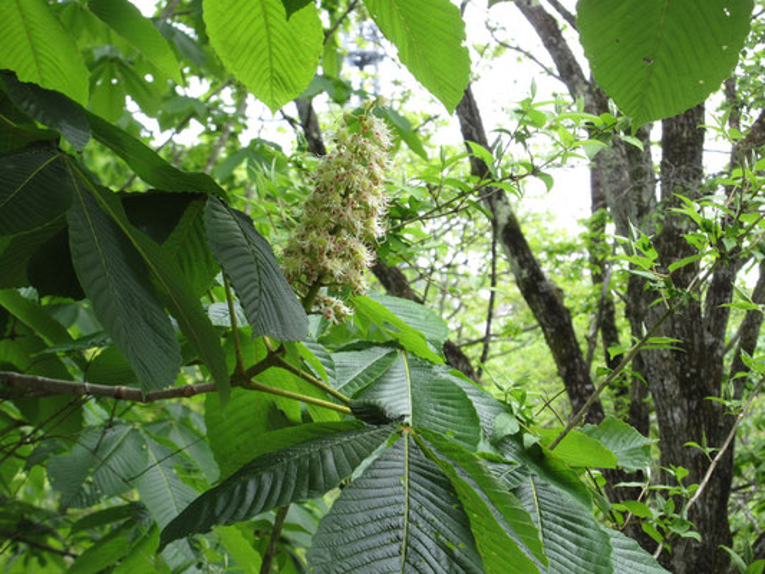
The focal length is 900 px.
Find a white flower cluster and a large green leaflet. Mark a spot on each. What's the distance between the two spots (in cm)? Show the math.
White flower cluster: at (342, 217), depth ≈ 87.9 cm
Large green leaflet: at (283, 474), depth ≈ 70.3 cm
Offset in the image plane ≈ 21.9 cm
Depth offset = 87.9 - 70.3 = 17.6 cm
Distance = sqrt(offset in the image plane^2 + depth offset^2) = sqrt(21.9^2 + 17.6^2) = 28.1 cm
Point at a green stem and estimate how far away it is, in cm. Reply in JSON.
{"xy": [296, 396], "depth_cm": 80.0}
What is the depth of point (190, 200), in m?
0.80
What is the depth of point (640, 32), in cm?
53.1
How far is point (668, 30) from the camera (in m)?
0.53
